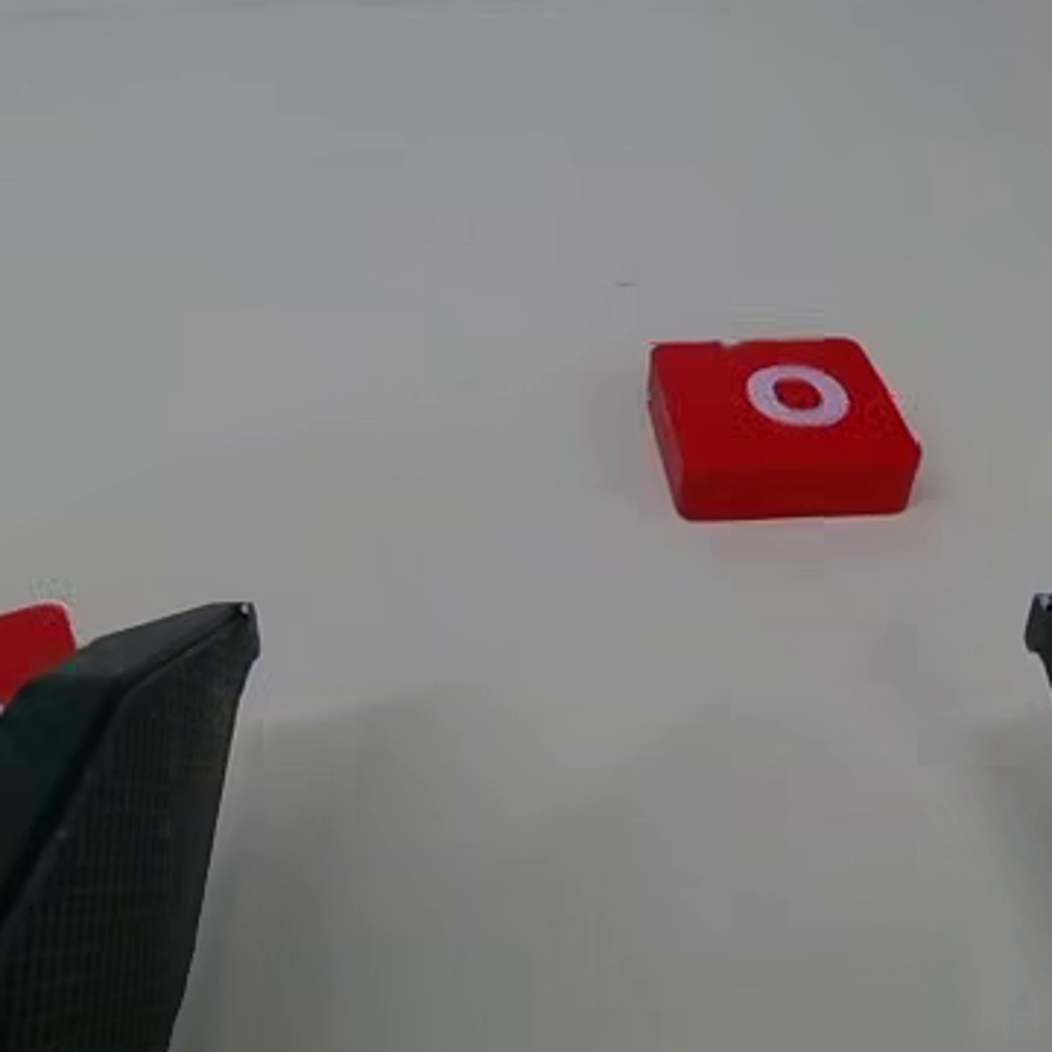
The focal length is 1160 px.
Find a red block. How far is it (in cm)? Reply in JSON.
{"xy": [767, 428], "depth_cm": 15.5}
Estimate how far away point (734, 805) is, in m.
0.119
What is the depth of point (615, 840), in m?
0.115
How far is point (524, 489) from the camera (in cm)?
15.8
